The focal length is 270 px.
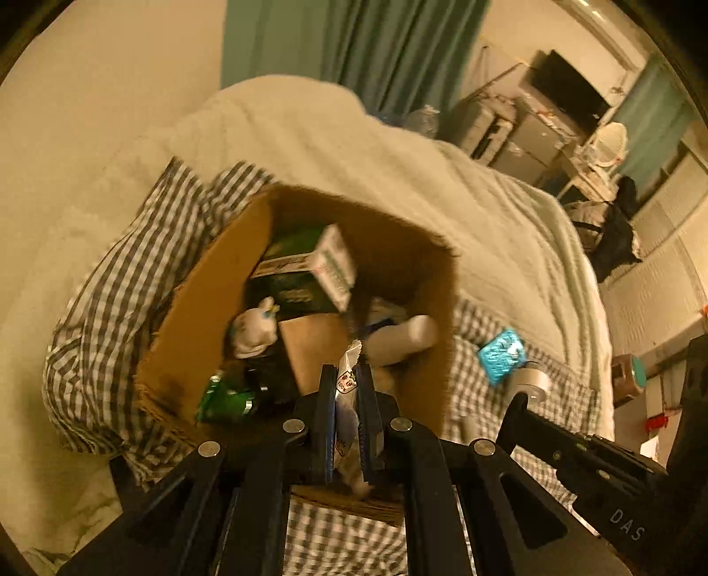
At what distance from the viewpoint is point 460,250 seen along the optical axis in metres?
0.409

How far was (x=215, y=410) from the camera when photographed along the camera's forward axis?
0.714 ft

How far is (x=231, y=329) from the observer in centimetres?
25.9

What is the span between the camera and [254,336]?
9.88 inches

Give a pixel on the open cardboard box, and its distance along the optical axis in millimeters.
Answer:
(221, 284), 228 millimeters

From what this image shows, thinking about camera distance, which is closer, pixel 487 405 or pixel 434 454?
pixel 434 454

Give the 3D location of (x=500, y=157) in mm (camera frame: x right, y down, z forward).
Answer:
(882, -806, 1262)

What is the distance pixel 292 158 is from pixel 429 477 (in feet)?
1.417

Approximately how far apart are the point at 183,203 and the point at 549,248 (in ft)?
2.243

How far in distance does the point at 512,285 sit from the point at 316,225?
358 millimetres

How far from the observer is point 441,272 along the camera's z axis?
0.262 meters

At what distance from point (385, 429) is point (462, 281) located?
1.147ft

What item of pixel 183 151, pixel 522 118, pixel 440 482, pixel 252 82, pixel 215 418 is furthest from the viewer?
pixel 522 118

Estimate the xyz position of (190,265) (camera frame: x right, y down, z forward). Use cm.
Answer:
(-17.9, -3.4, 26.9)

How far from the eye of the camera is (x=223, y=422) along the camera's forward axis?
0.728 ft

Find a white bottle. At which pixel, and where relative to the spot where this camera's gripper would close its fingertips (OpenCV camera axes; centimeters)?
(402, 341), offset (4.6, 0.5, 9.8)

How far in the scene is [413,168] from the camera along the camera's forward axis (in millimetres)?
464

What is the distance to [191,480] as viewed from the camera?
4.9cm

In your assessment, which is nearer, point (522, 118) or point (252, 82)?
point (252, 82)
